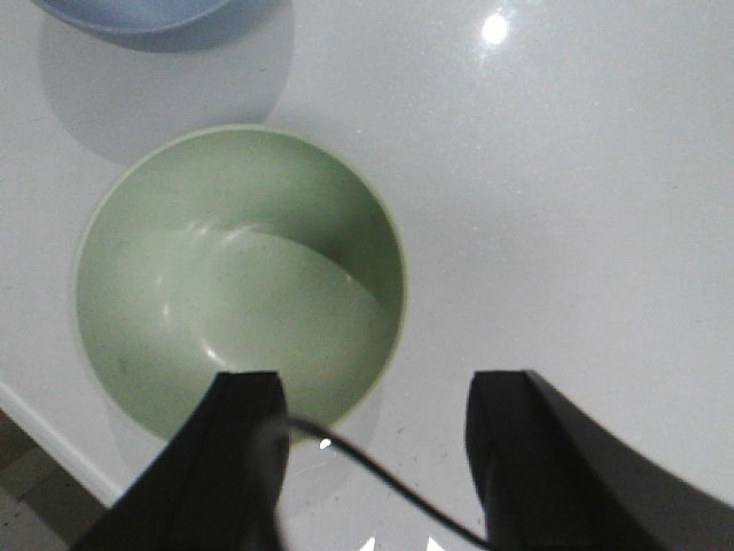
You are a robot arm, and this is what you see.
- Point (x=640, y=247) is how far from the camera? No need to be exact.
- Depth: 27 cm.
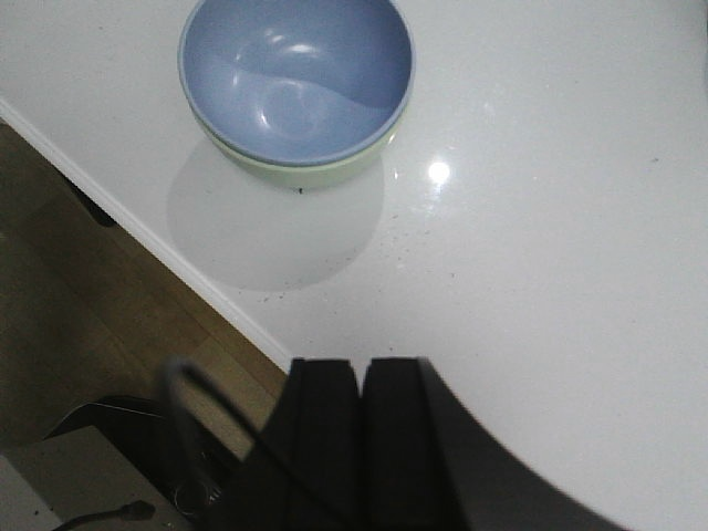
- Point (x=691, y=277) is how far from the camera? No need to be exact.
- Depth: 34 cm.
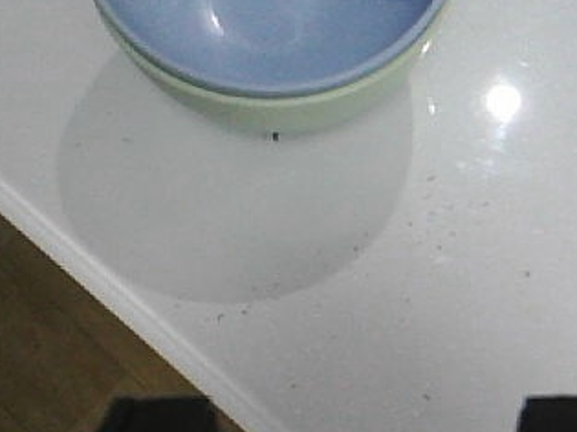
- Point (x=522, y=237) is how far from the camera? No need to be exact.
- Depth: 34 cm.
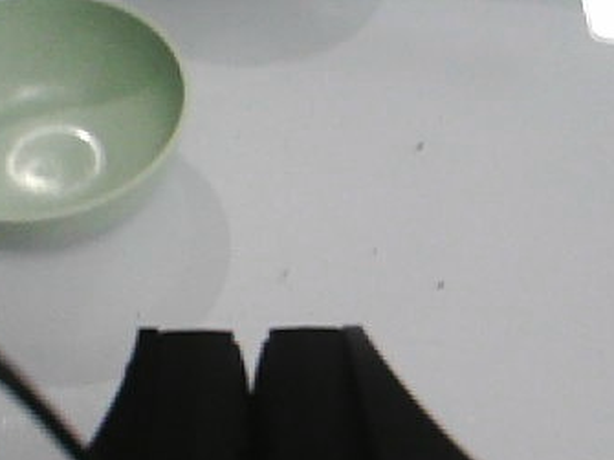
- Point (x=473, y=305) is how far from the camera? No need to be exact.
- Depth: 41 cm.
